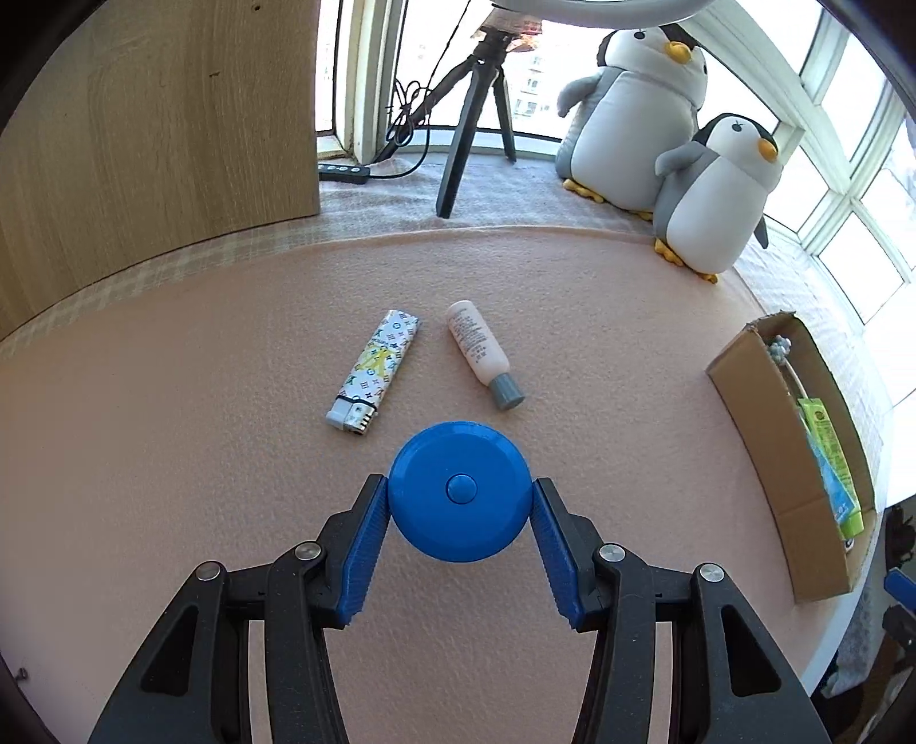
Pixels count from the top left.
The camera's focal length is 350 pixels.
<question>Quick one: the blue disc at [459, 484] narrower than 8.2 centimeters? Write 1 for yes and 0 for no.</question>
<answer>1</answer>
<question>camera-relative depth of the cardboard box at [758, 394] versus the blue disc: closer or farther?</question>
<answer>Farther</answer>
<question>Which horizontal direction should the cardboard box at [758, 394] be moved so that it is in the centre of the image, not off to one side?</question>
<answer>Left</answer>
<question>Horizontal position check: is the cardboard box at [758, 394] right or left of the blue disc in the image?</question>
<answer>Right</answer>
